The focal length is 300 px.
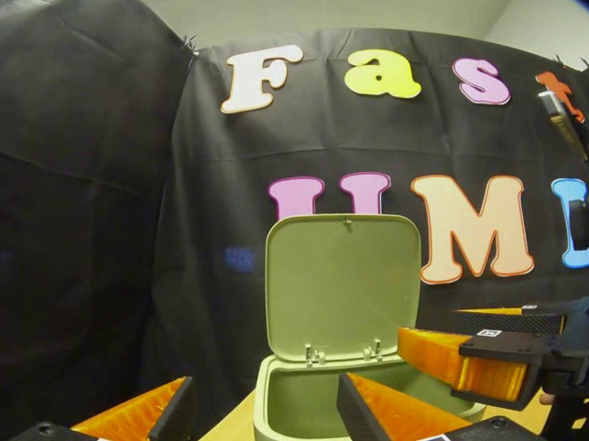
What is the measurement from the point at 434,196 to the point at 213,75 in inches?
32.39

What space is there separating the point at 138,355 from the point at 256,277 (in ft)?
1.357

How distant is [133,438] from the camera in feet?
0.207

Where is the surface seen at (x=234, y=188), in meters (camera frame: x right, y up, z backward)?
(-0.164, 0.102, -0.800)

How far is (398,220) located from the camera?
335 millimetres

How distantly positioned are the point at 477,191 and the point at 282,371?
0.665 m

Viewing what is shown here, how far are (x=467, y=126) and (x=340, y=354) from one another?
0.752 metres

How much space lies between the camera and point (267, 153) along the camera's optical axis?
2.585ft

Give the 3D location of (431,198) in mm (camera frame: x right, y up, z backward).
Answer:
(340, 67, -669)

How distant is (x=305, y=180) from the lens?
75.2 cm

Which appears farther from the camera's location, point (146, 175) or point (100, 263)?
point (146, 175)

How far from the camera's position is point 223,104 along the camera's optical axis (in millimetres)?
849

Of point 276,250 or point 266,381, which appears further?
point 276,250

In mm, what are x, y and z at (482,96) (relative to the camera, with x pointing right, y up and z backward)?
(582, 447, -688)

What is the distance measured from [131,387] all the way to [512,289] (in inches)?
41.08

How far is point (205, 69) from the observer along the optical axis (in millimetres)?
893

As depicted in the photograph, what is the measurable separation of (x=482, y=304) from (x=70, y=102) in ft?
3.508

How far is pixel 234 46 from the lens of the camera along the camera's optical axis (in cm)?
89.2

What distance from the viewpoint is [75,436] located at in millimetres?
48

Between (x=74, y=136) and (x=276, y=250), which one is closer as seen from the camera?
(x=276, y=250)

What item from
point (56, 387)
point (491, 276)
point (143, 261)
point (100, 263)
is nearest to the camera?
point (56, 387)

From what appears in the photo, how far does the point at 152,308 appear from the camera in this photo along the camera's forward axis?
0.717m

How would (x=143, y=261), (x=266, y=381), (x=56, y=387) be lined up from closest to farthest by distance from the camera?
1. (x=266, y=381)
2. (x=56, y=387)
3. (x=143, y=261)
